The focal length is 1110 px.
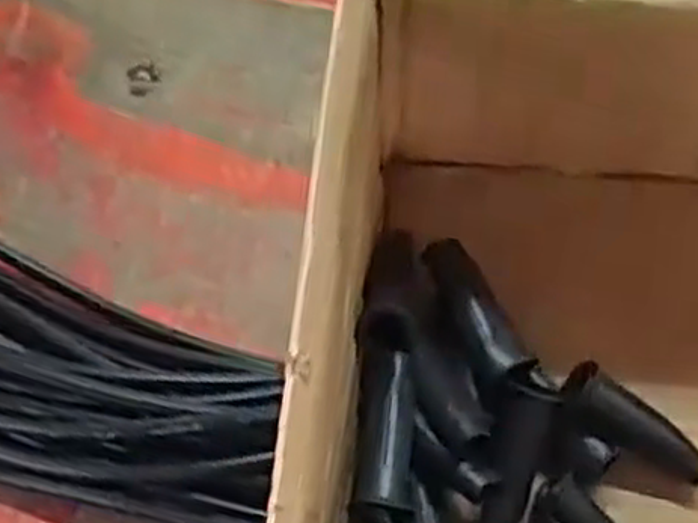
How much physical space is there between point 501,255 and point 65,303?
0.213 metres

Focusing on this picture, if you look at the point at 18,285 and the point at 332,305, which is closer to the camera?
the point at 332,305

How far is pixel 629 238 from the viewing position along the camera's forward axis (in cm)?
49.1

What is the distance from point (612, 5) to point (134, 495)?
0.290 meters

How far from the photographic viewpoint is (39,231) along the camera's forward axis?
59.1 centimetres

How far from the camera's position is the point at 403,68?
0.404m

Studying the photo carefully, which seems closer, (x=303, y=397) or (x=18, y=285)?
(x=303, y=397)

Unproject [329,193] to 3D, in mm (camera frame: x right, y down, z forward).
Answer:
(-6, -20, 326)

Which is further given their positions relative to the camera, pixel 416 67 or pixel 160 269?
pixel 160 269

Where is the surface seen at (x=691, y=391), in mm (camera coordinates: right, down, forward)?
(142, 54, 462)

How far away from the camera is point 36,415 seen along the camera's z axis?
19.61 inches

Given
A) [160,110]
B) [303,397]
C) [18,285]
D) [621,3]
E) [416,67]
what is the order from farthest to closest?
[160,110]
[18,285]
[416,67]
[621,3]
[303,397]

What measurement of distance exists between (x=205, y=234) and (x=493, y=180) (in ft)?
0.581

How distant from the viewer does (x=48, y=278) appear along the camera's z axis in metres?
0.552

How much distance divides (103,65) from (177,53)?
4.5 cm

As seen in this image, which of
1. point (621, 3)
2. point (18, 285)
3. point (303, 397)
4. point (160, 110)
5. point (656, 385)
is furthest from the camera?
point (160, 110)

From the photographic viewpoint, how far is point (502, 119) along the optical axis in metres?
0.448

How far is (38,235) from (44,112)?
93 mm

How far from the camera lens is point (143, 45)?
0.675 m

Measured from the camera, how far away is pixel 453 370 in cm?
43.6

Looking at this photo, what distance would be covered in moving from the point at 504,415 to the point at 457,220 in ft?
0.313

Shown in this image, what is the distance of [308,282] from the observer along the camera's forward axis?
12.34 inches

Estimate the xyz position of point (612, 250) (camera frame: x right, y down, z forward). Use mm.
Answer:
(116, -5, 490)
